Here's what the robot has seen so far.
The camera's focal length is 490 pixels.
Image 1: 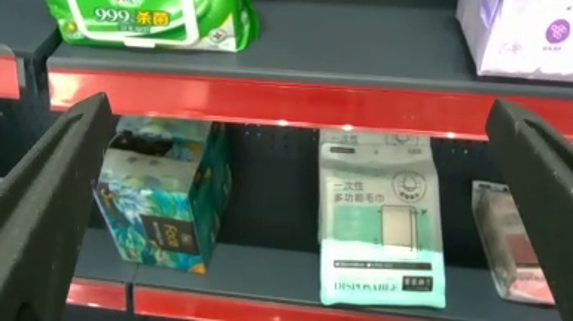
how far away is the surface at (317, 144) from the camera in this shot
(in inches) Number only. 32.5
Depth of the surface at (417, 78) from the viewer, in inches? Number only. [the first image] 16.5
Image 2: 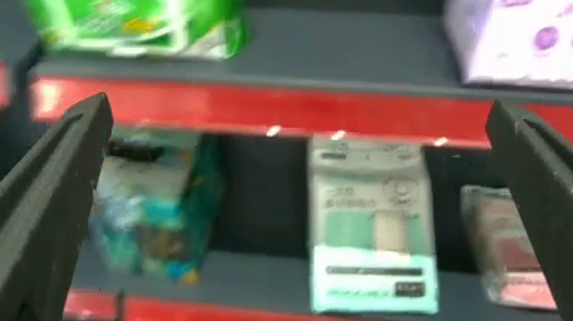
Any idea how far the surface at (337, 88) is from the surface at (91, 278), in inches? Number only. 19.4
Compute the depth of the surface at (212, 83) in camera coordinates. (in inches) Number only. 16.5
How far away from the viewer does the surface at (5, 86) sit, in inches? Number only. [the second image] 16.5
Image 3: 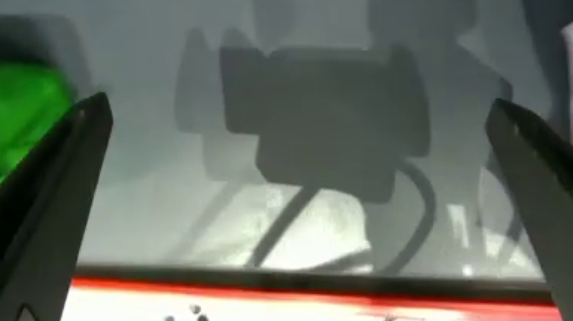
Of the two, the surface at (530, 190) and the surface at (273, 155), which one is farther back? surface at (273, 155)
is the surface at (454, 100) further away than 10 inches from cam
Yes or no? No
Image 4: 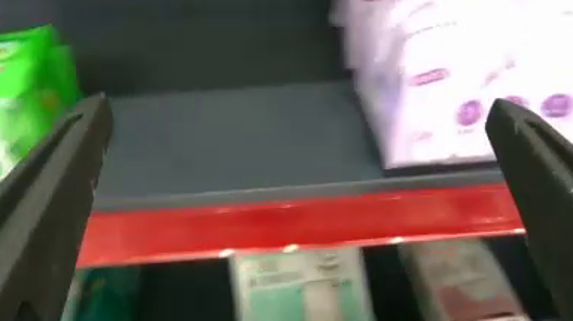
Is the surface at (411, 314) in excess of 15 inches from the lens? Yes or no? Yes
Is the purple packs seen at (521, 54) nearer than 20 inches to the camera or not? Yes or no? Yes
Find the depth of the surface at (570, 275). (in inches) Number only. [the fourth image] 3.9
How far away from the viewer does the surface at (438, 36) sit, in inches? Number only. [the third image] 7.6
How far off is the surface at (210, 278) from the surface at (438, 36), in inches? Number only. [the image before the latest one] 5.4
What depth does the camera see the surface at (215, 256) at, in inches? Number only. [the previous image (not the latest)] 8.3
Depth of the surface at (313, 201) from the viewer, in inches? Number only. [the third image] 8.0
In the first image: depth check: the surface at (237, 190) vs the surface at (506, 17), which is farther surface at (237, 190)
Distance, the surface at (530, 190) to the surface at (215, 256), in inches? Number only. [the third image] 5.3
